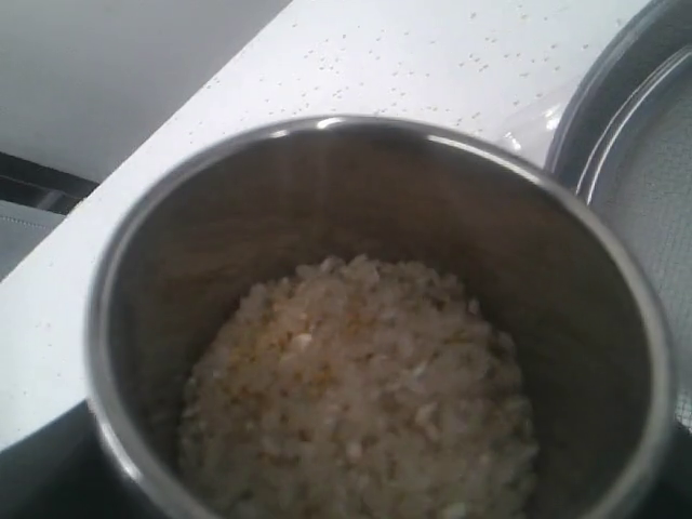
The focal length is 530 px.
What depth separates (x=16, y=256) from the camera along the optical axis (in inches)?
22.62

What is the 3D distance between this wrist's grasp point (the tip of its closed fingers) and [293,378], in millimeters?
23

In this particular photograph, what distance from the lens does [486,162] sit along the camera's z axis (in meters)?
0.10

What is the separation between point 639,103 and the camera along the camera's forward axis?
8.32 inches

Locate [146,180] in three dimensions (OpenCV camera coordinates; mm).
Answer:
(-152, -42, 409)

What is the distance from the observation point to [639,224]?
0.22 metres

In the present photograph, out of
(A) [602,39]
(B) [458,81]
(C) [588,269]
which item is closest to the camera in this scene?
(C) [588,269]

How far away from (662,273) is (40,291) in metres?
0.45

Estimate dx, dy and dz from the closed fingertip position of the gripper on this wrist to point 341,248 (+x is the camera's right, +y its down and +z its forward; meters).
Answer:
(-0.003, -0.029, 0.003)

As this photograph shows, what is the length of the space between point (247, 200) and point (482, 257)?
0.05 m

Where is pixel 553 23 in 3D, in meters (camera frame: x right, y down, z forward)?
(0.102, -0.104, 0.263)

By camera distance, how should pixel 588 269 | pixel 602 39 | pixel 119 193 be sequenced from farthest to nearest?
pixel 119 193, pixel 602 39, pixel 588 269

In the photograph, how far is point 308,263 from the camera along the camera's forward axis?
124 millimetres

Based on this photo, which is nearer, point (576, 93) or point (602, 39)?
point (576, 93)

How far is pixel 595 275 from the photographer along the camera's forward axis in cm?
8.9

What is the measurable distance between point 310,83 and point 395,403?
0.927ft

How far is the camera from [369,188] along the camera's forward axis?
0.364 feet

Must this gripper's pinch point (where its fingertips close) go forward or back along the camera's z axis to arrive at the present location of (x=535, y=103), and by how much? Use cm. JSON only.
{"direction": "forward", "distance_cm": 13.3}

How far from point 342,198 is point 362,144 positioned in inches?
0.57

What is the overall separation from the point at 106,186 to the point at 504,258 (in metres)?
0.40

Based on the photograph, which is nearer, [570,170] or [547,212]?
[547,212]

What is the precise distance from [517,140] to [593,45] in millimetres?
55

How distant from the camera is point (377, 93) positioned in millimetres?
310

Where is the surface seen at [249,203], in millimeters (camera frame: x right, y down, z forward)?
(-19, -6, 106)

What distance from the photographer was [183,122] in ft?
1.32

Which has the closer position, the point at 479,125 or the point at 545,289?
the point at 545,289

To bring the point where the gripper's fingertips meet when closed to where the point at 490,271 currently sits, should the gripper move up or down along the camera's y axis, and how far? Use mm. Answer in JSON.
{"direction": "up", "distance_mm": 24}
